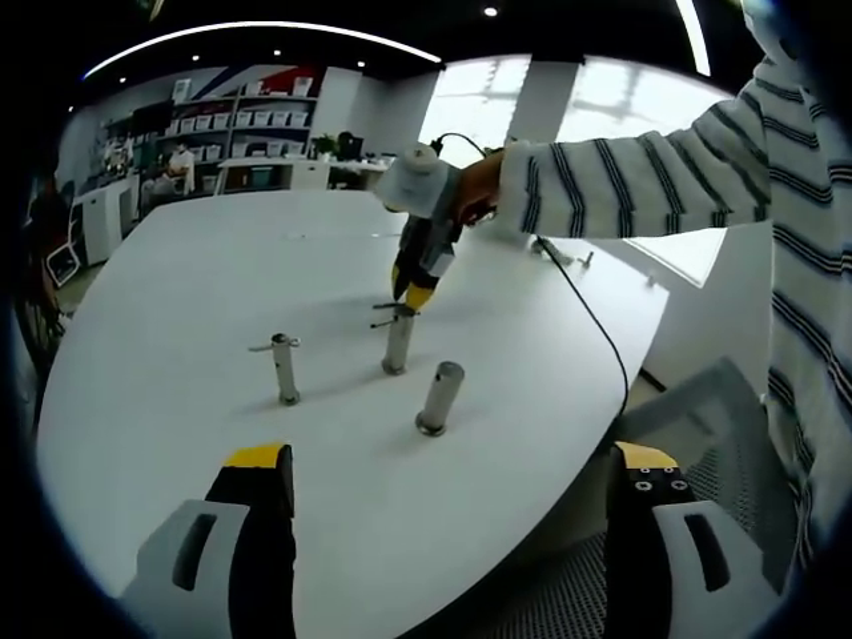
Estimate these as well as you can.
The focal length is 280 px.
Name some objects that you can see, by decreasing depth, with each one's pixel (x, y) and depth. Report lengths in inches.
white storage box: [294, 148], 144.5 in
white storage box: [274, 148], 135.9 in
white storage box: [297, 120], 132.9 in
white storage box: [280, 119], 124.6 in
white storage box: [261, 117], 115.6 in
green potted plant: [325, 145], 100.6 in
white cabinet: [305, 176], 90.8 in

